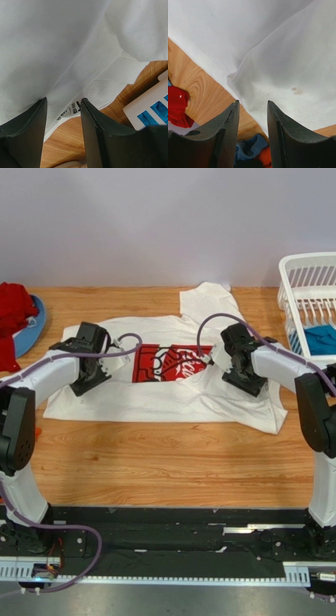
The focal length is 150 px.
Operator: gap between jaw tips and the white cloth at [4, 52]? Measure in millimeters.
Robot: roughly 74 mm
